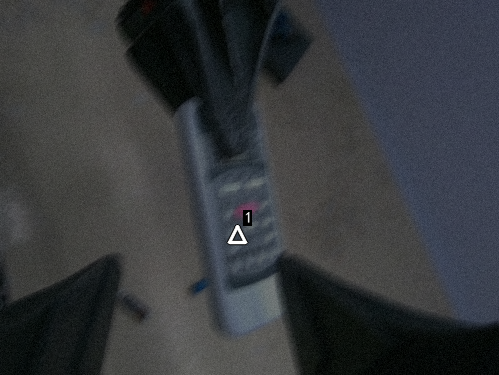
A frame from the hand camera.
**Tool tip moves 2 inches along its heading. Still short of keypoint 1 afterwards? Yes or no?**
no

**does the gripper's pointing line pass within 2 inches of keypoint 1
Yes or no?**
yes

